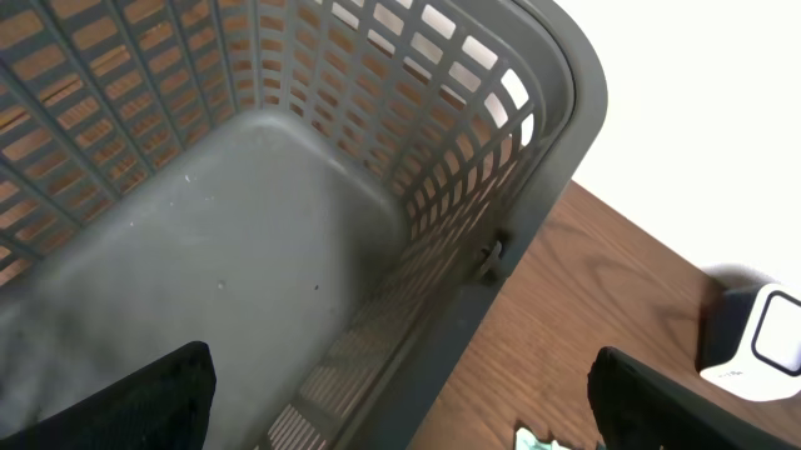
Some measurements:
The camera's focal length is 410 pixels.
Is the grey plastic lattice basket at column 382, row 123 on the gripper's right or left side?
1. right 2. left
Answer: 2.
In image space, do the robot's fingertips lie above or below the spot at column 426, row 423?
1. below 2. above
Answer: 2.
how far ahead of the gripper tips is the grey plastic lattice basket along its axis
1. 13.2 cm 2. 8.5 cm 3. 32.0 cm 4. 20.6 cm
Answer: 3.
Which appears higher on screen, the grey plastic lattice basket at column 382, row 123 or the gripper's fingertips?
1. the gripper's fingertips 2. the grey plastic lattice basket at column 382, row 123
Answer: 2.
